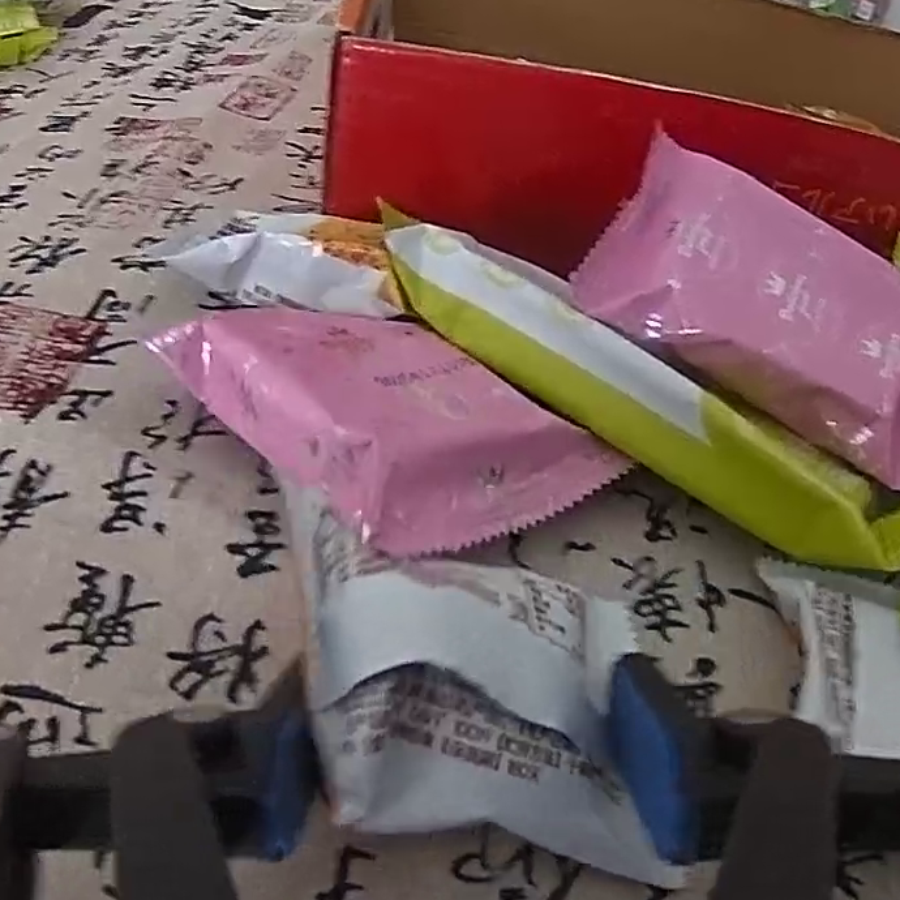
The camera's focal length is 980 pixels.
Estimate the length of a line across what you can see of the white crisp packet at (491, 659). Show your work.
Physical span ≈ 4.0 cm
Edge pixels: (460, 828), (508, 567)
Apparent span = √((508 - 460)² + (828 - 567)²) = 265 px
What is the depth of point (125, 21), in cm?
46.7
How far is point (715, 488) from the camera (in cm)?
20.4
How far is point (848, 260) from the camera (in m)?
0.234
